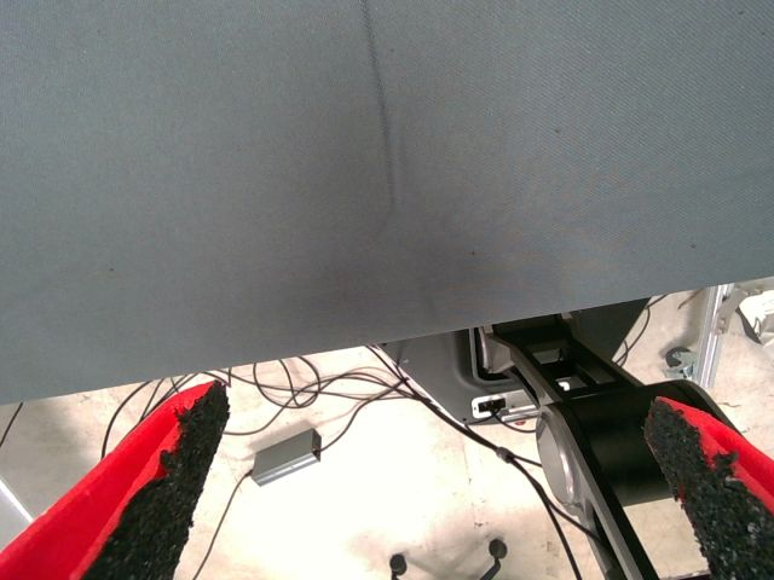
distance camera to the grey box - 5ft
